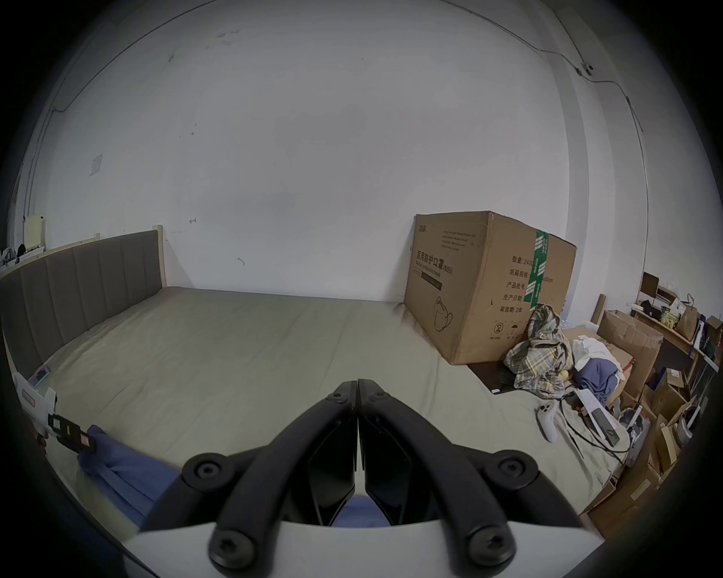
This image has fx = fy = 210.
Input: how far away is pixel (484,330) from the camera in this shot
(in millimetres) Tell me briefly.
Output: From where the picture was taken, pixel (484,330) is about 620 millimetres away.
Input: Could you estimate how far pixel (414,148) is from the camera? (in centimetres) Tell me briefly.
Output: Along the camera's viewing axis, pixel (414,148) is 96.8 centimetres out.
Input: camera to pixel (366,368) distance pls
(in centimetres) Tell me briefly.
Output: The depth of pixel (366,368) is 59.6 centimetres.
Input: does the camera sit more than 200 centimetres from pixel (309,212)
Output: No.
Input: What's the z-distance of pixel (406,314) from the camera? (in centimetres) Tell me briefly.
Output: The distance from the camera to pixel (406,314) is 104.6 centimetres.
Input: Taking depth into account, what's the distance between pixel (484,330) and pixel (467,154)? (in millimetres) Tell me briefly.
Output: Measured point to point, pixel (484,330) and pixel (467,154) are 1025 millimetres apart.
